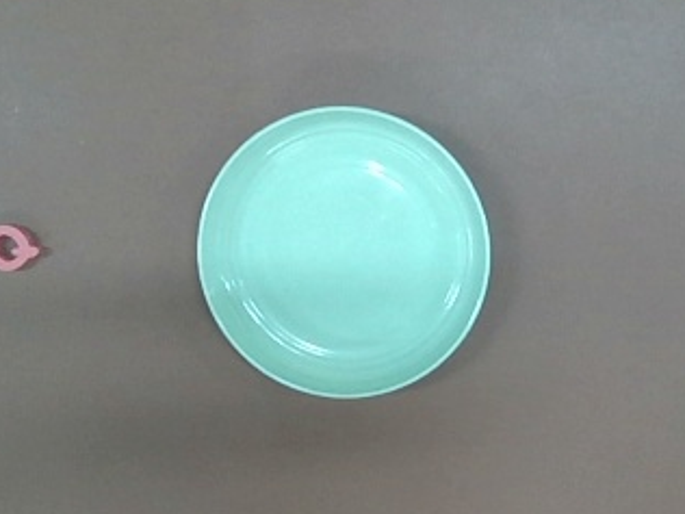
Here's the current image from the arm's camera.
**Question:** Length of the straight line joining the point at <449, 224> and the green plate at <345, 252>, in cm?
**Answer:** ~7.6 centimetres.

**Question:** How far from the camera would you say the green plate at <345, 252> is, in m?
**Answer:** ~0.595 metres.

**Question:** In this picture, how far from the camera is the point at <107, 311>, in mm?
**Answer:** ~628 millimetres.

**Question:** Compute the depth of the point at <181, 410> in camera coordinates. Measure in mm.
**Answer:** ~630 millimetres.

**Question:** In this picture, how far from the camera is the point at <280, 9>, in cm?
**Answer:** ~58.5 centimetres.

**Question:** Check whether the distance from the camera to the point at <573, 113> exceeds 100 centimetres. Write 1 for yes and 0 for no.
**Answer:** 0

